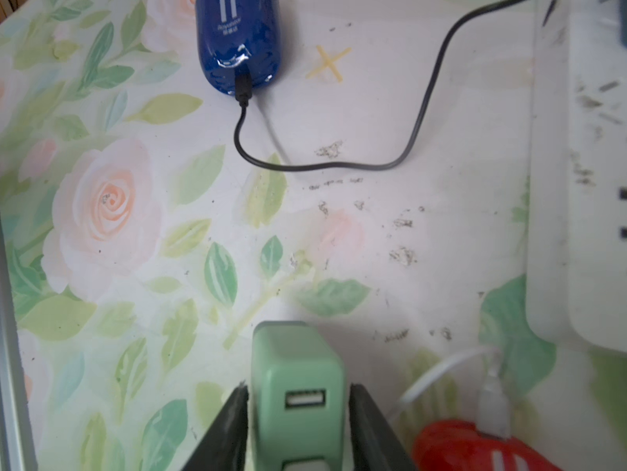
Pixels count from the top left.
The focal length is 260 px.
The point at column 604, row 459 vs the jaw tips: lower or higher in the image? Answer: lower
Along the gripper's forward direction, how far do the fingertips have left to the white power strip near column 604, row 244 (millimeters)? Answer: 22 millimeters
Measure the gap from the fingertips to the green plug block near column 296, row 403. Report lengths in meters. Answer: 0.019 meters
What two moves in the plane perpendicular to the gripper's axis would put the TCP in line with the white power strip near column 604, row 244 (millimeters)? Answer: right by 107 millimeters / up by 47 millimeters
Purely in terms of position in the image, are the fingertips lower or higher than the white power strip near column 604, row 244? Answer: lower
